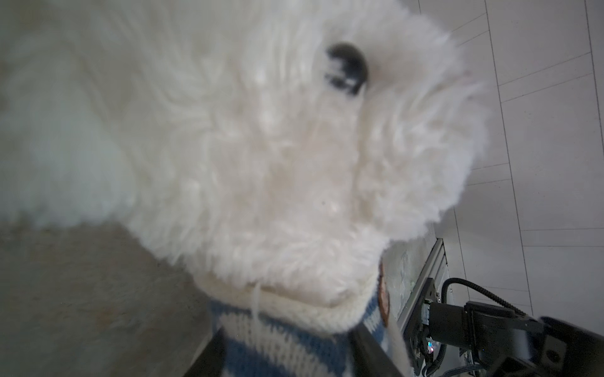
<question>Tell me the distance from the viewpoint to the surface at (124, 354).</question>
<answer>In this image, the depth of the surface at (124, 354) is roughly 100 millimetres.</answer>
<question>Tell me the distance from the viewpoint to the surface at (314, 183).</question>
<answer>In this image, the depth of the surface at (314, 183) is roughly 62 millimetres.</answer>
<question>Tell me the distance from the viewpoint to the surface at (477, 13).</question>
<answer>In this image, the depth of the surface at (477, 13) is roughly 499 millimetres.</answer>
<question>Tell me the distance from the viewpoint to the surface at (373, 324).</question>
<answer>In this image, the depth of the surface at (373, 324) is roughly 79 millimetres.</answer>
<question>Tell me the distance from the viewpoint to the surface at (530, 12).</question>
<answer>In this image, the depth of the surface at (530, 12) is roughly 450 millimetres.</answer>
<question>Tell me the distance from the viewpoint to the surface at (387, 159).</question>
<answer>In this image, the depth of the surface at (387, 159) is roughly 63 millimetres.</answer>
